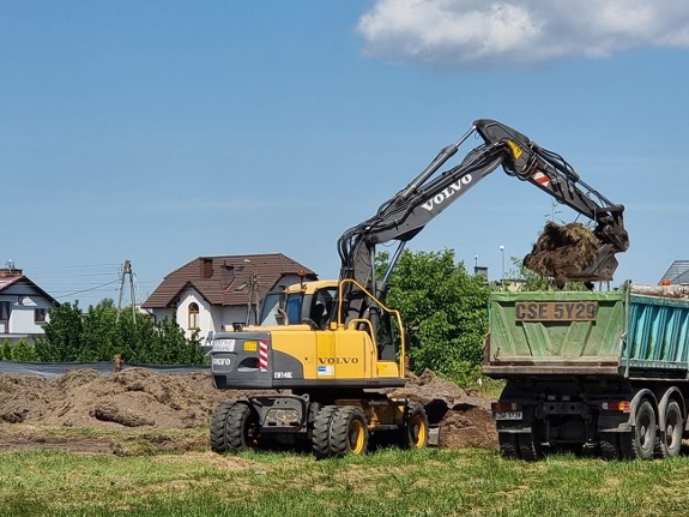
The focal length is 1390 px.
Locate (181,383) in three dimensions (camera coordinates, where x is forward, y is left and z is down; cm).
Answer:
(3844, 449, 344)

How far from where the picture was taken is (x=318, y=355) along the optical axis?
80.4ft

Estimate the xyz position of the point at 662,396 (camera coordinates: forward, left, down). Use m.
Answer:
(23.85, -5.46, 2.37)

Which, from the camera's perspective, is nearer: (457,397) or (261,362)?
(261,362)

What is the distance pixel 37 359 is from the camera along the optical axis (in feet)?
205

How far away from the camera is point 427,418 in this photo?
2758 cm

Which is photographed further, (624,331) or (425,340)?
(425,340)

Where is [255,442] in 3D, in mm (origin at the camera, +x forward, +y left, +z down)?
(25699, 1638, 3386)

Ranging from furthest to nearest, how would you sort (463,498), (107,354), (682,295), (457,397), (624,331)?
1. (107,354)
2. (457,397)
3. (682,295)
4. (624,331)
5. (463,498)

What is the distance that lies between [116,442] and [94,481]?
8.98 m

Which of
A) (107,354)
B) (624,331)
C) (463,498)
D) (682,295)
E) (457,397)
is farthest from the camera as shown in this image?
(107,354)

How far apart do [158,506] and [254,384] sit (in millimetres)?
6909

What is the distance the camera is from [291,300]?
25.3m

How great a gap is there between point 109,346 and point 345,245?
122ft

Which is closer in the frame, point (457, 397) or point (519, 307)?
point (519, 307)

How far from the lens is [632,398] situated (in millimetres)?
22583

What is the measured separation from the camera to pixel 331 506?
17079mm

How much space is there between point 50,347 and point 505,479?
44958 millimetres

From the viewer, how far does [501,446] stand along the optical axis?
23501mm

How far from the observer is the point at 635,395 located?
2268 centimetres

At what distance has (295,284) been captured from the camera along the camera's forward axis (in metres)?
25.7

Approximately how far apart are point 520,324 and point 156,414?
14.8m

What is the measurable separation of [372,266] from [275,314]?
2.17m
